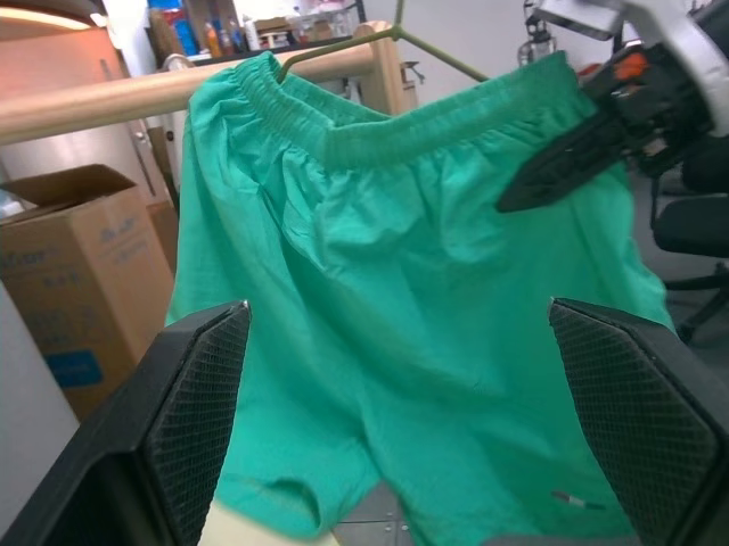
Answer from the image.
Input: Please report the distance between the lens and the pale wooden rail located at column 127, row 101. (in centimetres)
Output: 30.0
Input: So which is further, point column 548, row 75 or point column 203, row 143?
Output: point column 203, row 143
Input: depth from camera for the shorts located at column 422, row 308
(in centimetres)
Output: 30.6
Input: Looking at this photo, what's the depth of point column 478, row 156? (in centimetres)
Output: 25.9
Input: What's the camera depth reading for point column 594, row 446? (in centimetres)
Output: 9.0
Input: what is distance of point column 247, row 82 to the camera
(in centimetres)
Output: 30.2
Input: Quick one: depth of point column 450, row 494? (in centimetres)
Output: 32.3
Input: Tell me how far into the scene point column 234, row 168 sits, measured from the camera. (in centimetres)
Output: 29.5
